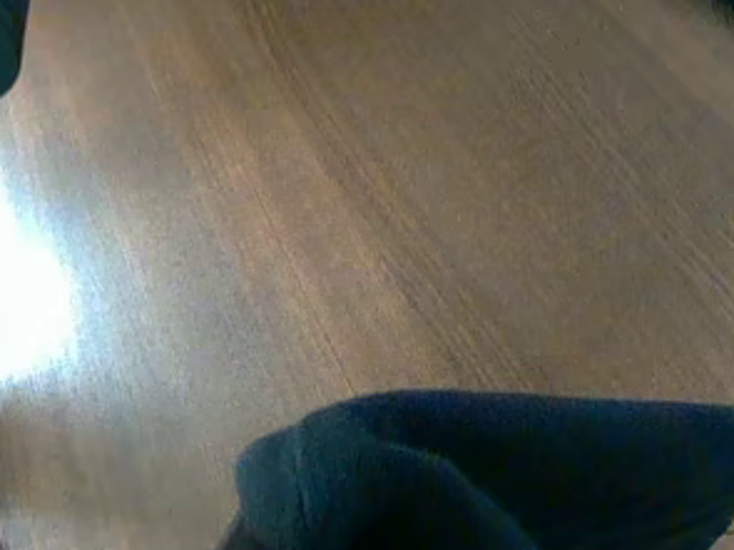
Give me the range from the camera to the point at (471, 232). Use centimeters. Answer: 58.8 centimetres
What's the distance from my viewpoint to the point at (175, 148)? Use centimeters. Answer: 65.7 centimetres
What distance separates the point at (715, 270) from the camera? Use centimeters. Answer: 55.5 centimetres
